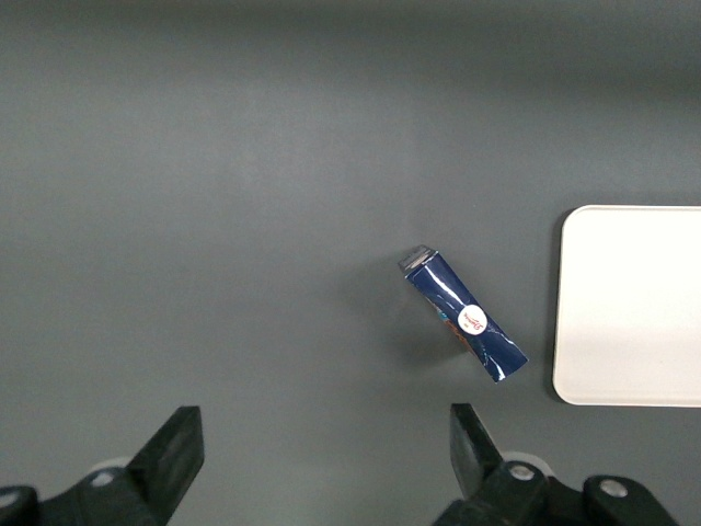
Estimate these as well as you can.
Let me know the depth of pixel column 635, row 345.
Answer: 56.2 cm
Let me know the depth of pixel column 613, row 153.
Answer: 53.9 cm
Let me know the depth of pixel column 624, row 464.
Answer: 60.0 cm
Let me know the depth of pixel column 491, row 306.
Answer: 57.5 cm
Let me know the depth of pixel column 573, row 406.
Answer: 59.0 cm
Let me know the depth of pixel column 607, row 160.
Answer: 54.1 cm
